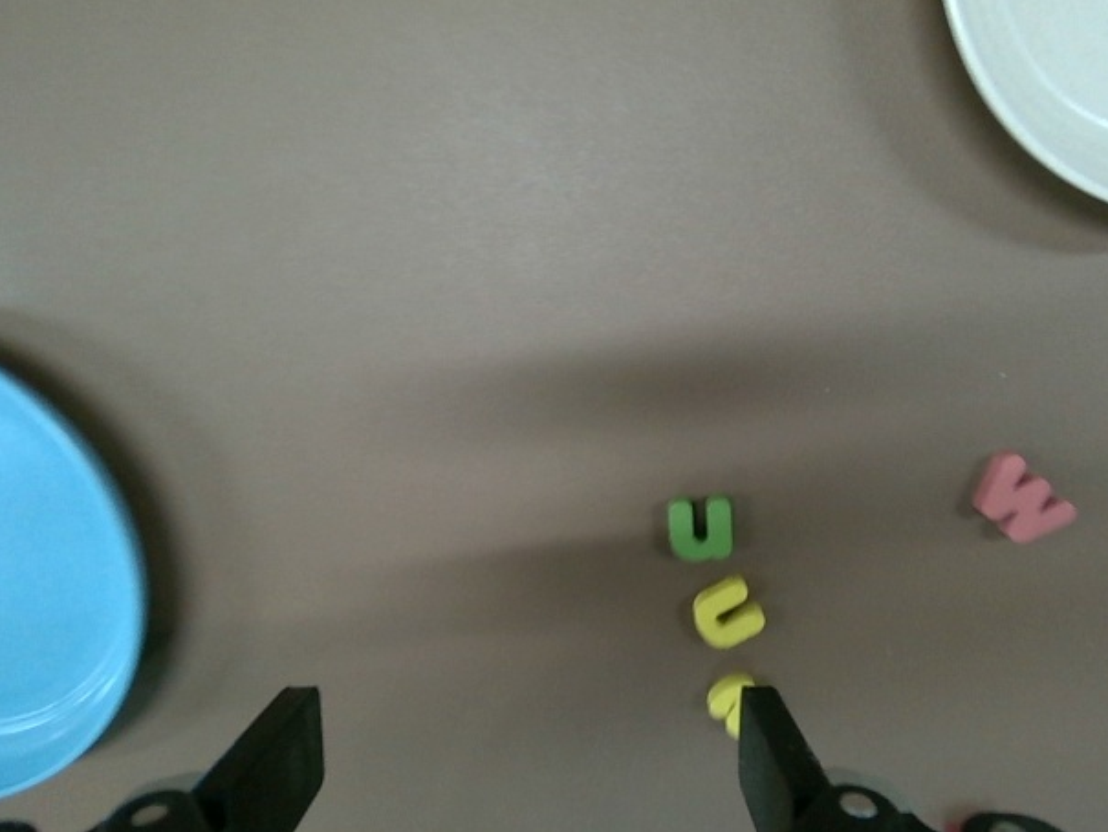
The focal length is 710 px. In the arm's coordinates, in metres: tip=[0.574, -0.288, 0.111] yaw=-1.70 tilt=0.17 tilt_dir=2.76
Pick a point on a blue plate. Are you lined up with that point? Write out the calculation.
Blue plate: at (65, 570)
Spot straight below the gripper: (563, 517)
Offset right in the image ≈ -0.199 m
Offset up in the image ≈ -0.018 m
Image right, in the arm's axes = (cos(yaw), sin(yaw)) = (cos(-1.70), sin(-1.70)) = (-0.129, -0.992)
Image up, in the arm's axes = (-sin(yaw), cos(yaw)) = (0.992, -0.129)
Move = offset right × image right + offset up × image up = -0.199 × (-0.129, -0.992) + (-0.018) × (0.992, -0.129) = (0.008, 0.200) m
Target = tip + move = (0.574, -0.288) + (0.008, 0.200) = (0.582, -0.088) m
Distance to move = √(0.008² + 0.200²) = 0.200 m
Lined up (within 0.02 m)? 0.200 ≥ 0.02, so no
